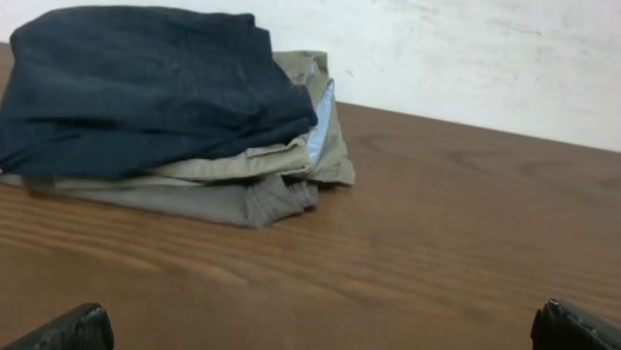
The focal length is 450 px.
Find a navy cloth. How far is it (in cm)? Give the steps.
Position in the image: (150, 87)
Endpoints: (4, 92), (306, 92)
Size in the image = 306 − 4 = 302 px
Actual size ≈ 24.2 cm
Depth = focal length × actual size ÷ size in the image = 450 × 24.2 ÷ 302 = 36.1 cm
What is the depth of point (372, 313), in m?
0.315
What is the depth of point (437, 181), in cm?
48.3
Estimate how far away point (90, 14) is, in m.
0.471
